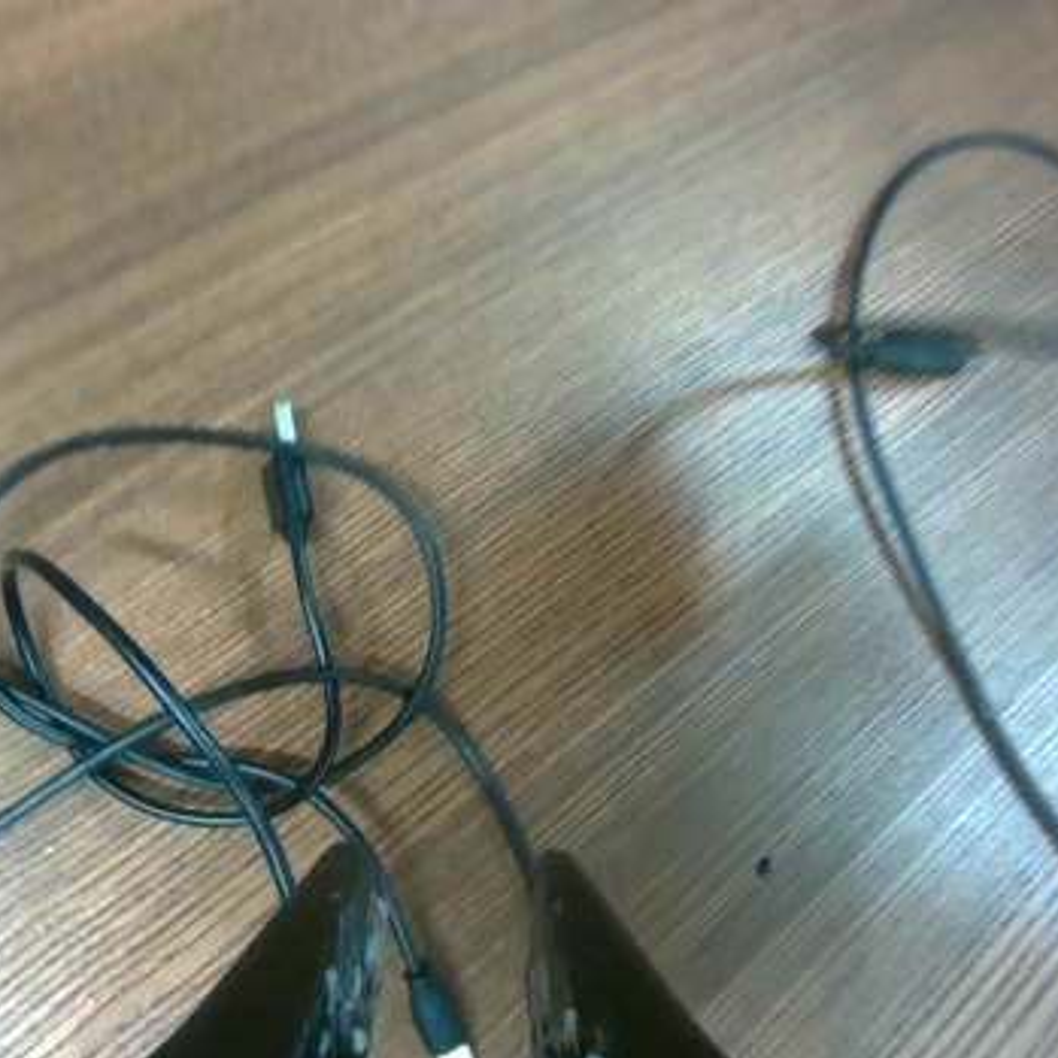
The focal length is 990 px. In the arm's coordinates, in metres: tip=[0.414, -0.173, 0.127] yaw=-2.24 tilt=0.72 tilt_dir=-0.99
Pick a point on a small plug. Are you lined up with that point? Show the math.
Small plug: pixel (289, 489)
Where the gripper would land if it went straight down: (295, 822)
Error right in the image ≈ -0.006 m
Error up in the image ≈ 0.075 m
Image right, in the arm's axes = (cos(yaw), sin(yaw)) = (cos(-2.24), sin(-2.24)) = (-0.620, -0.784)
Image up, in the arm's axes = (-sin(yaw), cos(yaw)) = (0.784, -0.620)
Move = error right × image right + error up × image up = -0.006 × (-0.620, -0.784) + 0.075 × (0.784, -0.620) = (0.063, -0.042) m
Target = tip + move = (0.414, -0.173) + (0.063, -0.042) = (0.477, -0.215) m
Distance to move = √(0.063² + (-0.042)²) = 0.076 m
Lined up (within 0.02 m)? 0.076 ≥ 0.02, so no
